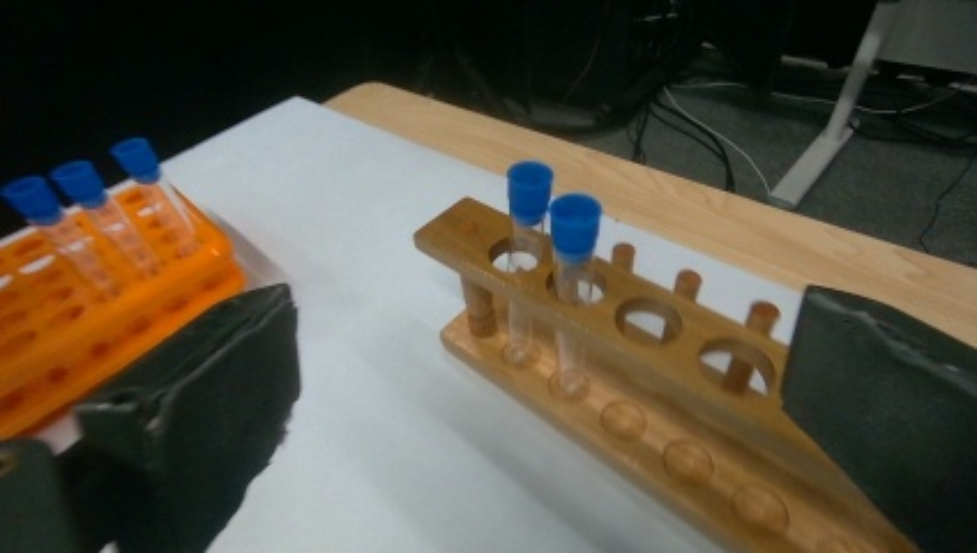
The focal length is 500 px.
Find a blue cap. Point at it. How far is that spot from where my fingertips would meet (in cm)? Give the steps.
Where the fingertips would meet: pixel (527, 305), depth ≈ 11.2 cm
Blue cap: pixel (531, 176), depth ≈ 17.4 cm
Ahead = object depth - fingertip depth = 17.4 - 11.2 = 6.2 cm
Right of the fingertips ≈ 0.6 cm
Down from the fingertips ≈ -4.1 cm
Total distance = √(ahead² + right² + down²) = √(6.2² + 0.6² + (-4.1)²) = 7.5 cm
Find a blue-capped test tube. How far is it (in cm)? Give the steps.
Pixel: (77, 178)
Opposite edges: (66, 165), (157, 271)
Apparent size = √((157 - 66)² + (271 - 165)²) = 140 px
Physical size ≈ 7.0 cm
Depth = focal length × physical size / apparent size = 500 × 7.0 / 140 = 25.0 cm
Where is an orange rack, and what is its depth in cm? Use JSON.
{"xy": [77, 335], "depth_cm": 25.5}
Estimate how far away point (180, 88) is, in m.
0.944
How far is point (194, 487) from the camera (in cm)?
6.1
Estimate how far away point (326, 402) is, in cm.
26.6
